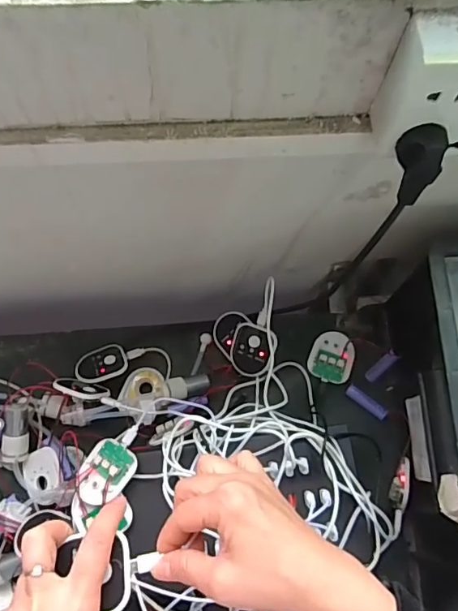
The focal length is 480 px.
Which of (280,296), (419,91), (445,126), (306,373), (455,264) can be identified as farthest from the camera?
(280,296)

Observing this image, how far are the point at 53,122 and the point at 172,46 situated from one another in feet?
0.35

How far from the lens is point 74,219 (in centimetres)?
46.6

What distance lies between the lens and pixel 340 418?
55.9 cm

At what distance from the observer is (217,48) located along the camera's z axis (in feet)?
0.94

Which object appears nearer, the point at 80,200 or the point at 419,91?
the point at 419,91

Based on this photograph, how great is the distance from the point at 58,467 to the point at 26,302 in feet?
0.80

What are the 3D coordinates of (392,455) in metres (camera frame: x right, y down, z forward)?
(0.182, 0.166, 0.539)

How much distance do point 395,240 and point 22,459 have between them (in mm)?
497

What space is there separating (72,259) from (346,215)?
1.028 feet

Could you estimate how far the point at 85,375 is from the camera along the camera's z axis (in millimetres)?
552

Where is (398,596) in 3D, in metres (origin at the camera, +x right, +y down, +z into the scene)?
(0.103, 0.177, 0.297)

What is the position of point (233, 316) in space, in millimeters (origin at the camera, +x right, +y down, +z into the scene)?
(5, 13, 571)

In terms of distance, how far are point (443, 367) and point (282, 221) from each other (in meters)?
0.21

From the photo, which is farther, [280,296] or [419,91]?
[280,296]

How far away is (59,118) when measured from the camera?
33.3 cm

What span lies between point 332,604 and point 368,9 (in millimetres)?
339

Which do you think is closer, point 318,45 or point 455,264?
point 318,45

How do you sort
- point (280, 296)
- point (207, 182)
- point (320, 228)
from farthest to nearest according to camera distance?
point (280, 296) → point (320, 228) → point (207, 182)

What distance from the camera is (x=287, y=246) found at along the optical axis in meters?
0.55

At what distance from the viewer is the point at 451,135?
1.052 ft

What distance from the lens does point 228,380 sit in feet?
1.88

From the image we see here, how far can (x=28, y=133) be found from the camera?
33.7 centimetres
